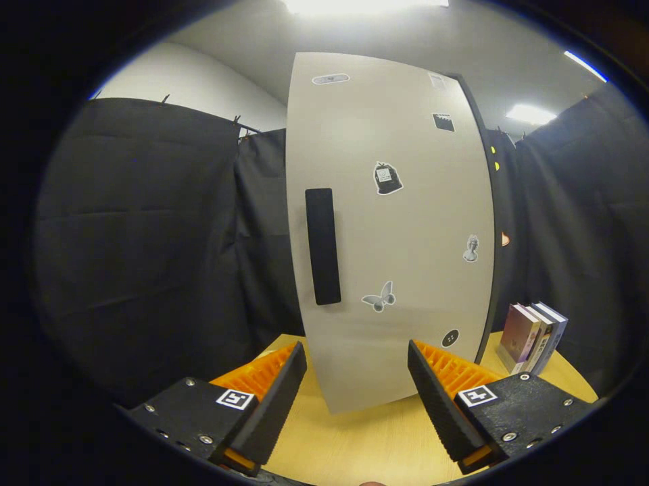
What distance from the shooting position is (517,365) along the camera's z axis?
0.335 m

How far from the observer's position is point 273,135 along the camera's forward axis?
3.431 ft

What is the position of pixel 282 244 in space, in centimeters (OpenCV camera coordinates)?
(-17.5, 0.7, 90.2)

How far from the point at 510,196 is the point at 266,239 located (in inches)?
51.79

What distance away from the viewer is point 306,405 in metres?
0.418

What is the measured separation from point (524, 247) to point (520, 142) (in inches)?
31.64

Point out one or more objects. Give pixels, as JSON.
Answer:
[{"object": "butterfly", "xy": [383, 298]}, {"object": "long black handle", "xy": [323, 246]}, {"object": "cabinet door", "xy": [394, 230]}]

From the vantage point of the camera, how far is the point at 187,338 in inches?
26.47

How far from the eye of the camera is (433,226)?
0.257 m

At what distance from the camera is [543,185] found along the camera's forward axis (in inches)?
27.55

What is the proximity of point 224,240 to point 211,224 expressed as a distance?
0.100 m

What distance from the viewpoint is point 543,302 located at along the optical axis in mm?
629

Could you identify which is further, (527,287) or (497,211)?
(527,287)

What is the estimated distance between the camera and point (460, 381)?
0.237 feet

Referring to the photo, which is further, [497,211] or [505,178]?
[505,178]

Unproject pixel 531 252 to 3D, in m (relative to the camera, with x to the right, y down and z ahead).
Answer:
(1.066, 0.041, 0.784)

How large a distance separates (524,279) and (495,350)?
628mm

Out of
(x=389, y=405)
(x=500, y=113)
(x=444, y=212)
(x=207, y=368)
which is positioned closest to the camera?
(x=444, y=212)
